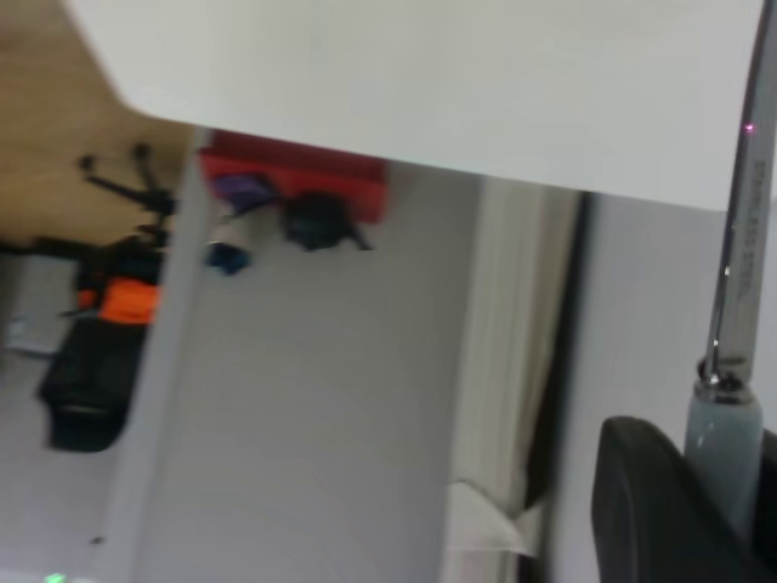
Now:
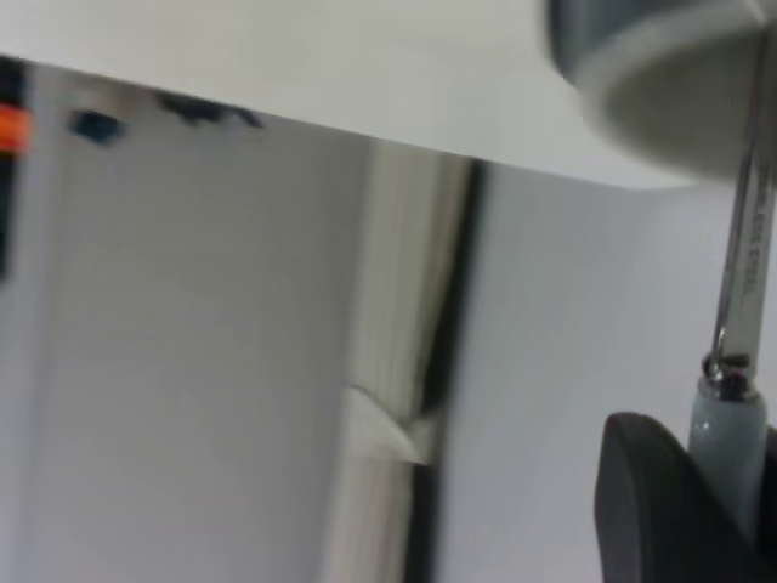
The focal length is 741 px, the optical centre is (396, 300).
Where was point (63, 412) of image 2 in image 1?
[180, 525]
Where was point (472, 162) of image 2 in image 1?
[567, 255]
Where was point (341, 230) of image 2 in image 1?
[442, 340]
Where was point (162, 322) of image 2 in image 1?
[274, 433]
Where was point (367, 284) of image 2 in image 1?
[471, 379]
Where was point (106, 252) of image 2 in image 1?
[226, 368]
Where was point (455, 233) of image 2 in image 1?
[556, 322]
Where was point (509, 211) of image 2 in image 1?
[608, 287]
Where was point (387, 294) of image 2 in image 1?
[492, 384]
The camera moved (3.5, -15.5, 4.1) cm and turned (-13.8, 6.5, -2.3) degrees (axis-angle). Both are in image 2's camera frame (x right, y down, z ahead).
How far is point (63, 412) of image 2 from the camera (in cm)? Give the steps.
In image 1: (180, 525)
Lens distortion: small
Without the rotation = (180, 525) rotated by (13.8, -6.5, 2.3) degrees = (91, 335)
Shift in y = 335 − 412 = -77 px
Pixels from centre = 335 − 300 = 35 px
Depth = (focal length × move down − pixels from centre × move ahead) ÷ shift = (741 × (-15.5) − 35 × 4.1) ÷ (-77) = (-11485.5 − 143.5) ÷ (-77) = -11629 ÷ (-77) = 151.0 cm
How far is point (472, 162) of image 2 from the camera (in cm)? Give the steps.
In image 1: (567, 255)
Lens distortion: small
Without the rotation = (567, 255) rotated by (13.8, -6.5, 2.3) degrees = (491, 78)
Shift in y = 78 − 162 = -84 px
Pixels from centre = 78 − 300 = -222 px
Depth = (focal length × move down − pixels from centre × move ahead) ÷ shift = (741 × (-15.5) − (-222) × 4.1) ÷ (-84) = (-11485.5 − (-910.2)) ÷ (-84) = -10575.3 ÷ (-84) = 125.9 cm
